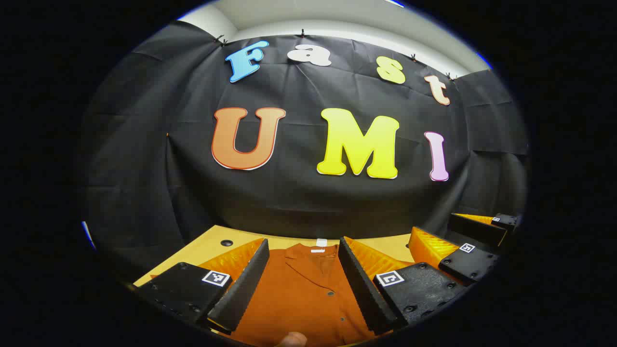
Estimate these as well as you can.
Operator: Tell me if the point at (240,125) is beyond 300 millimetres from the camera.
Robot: Yes.
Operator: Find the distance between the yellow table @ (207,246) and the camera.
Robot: 454 millimetres.
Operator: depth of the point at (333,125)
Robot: 566 millimetres.
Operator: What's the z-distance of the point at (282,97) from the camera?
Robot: 563 millimetres.
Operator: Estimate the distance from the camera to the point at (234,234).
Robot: 591 millimetres.
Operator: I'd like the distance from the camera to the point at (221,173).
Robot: 556 millimetres.
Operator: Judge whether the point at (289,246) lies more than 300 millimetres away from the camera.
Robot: Yes.
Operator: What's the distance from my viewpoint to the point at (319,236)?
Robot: 620 millimetres.
